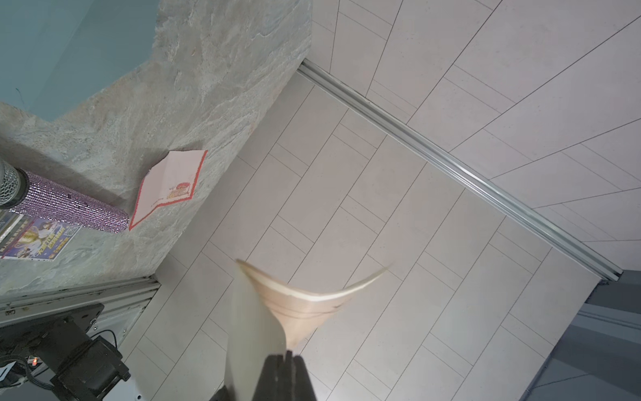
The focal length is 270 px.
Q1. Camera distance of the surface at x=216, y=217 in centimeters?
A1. It's 74.0 cm away.

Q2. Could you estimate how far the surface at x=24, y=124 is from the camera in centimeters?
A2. 23.1 cm, roughly.

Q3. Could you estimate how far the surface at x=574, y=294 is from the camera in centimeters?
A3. It's about 74.4 cm away.

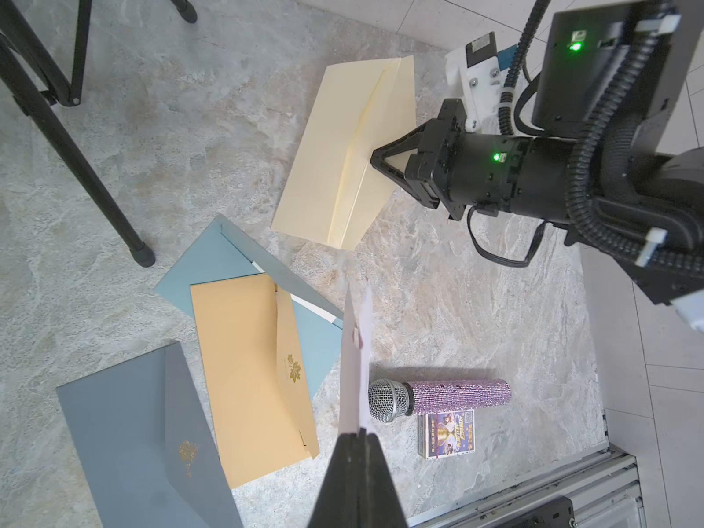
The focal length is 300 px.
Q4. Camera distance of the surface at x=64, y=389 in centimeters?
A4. It's 28.5 cm away.

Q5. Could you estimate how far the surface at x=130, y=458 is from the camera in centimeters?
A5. 29.3 cm, roughly.

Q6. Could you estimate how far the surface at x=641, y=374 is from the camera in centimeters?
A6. It's about 55.4 cm away.

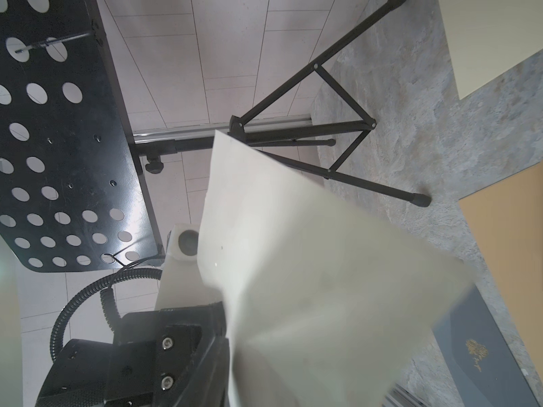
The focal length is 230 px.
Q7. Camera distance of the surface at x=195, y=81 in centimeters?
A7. It's 55.5 cm away.

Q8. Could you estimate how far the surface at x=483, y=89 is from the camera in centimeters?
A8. 29.2 cm, roughly.

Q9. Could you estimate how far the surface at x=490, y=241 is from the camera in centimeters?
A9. It's about 29.9 cm away.

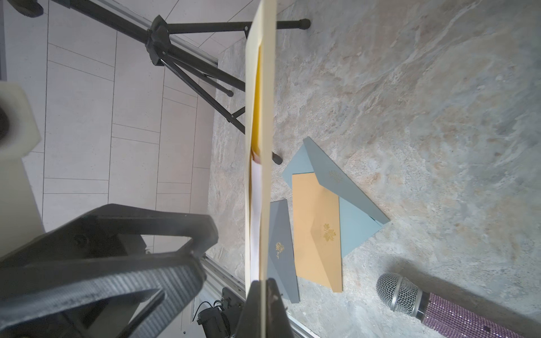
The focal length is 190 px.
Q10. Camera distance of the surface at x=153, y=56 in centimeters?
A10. It's 31.6 cm away.

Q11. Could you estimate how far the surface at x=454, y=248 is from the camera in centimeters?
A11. 26.3 cm, roughly.

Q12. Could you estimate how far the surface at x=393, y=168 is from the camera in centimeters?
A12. It's about 31.6 cm away.

